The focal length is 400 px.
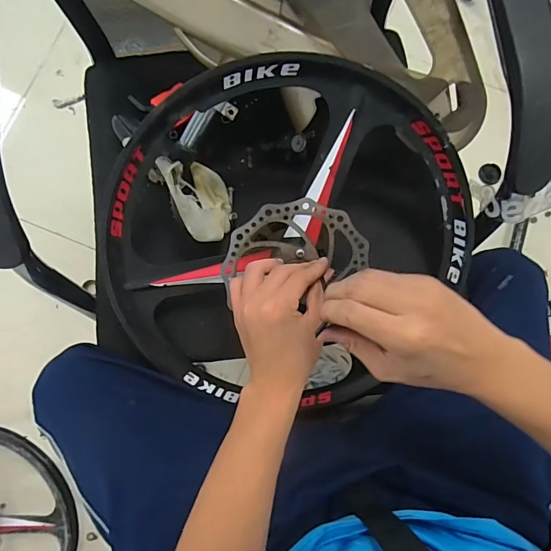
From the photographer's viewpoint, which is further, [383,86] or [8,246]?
[383,86]

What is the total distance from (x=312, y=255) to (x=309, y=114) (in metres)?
0.182

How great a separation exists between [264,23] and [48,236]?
0.824m

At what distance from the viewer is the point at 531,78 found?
1.147 ft

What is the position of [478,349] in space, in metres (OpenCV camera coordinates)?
(0.144, 0.053, 0.282)

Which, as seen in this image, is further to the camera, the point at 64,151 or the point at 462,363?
the point at 64,151

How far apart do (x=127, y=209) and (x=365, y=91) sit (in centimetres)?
27.5

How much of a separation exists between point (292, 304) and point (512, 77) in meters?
0.282

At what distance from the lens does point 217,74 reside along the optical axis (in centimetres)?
39.0

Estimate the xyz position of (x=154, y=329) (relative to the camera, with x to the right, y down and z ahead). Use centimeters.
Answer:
(-14.5, 6.5, 47.8)

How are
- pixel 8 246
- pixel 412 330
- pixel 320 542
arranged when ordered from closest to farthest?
pixel 412 330 < pixel 8 246 < pixel 320 542

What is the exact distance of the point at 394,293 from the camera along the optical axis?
0.882 feet

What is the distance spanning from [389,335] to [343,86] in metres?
0.270

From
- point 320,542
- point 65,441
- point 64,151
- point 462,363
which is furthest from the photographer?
point 64,151

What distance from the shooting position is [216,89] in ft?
1.308

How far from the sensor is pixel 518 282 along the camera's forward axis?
0.520 metres

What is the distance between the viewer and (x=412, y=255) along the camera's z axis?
0.538 m

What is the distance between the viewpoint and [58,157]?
3.552ft

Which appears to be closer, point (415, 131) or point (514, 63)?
point (514, 63)

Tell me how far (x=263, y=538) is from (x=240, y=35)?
47.9 centimetres

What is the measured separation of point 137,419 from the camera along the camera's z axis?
438mm

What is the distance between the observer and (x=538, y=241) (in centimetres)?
101.5

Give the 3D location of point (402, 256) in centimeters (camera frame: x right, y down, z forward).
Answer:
(17.3, -2.5, 54.7)
